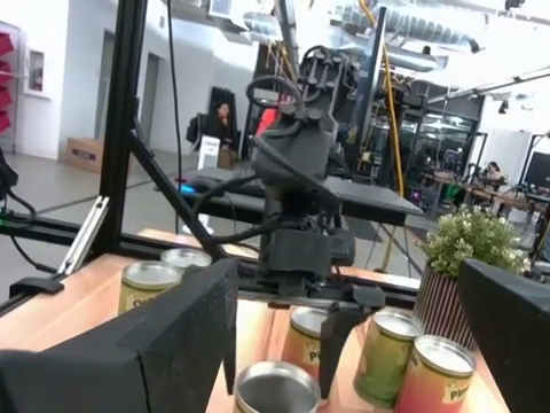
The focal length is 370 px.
Q: Suppose another picture is butted against this photo's left edge. Is the green-labelled can @ 395,327 nearer that shared border than the opposite edge?
A: No
Q: Is the x-value of the orange can @ 441,365 larger than that of the yellow-green can @ 151,277 in the image?
A: Yes
Q: Trimming the image upward from its lower edge, which of the yellow-green can @ 151,277 or the orange can @ 441,365 is the first to be trimmed off?
A: The orange can
Q: Which gripper side, left or right, should face the orange can @ 441,365 for a sideways push, as the camera sees it?
A: Right
Q: After a horizontal mirror of the image, is the yellow-green can @ 151,277 found to the left or right of the green-labelled can @ 395,327?
A: Right
Q: Suppose the gripper picks items starting from the bottom of the frame and working up. Which of the yellow-green can @ 151,277 or the orange can @ 441,365 does it pick second?
A: The yellow-green can
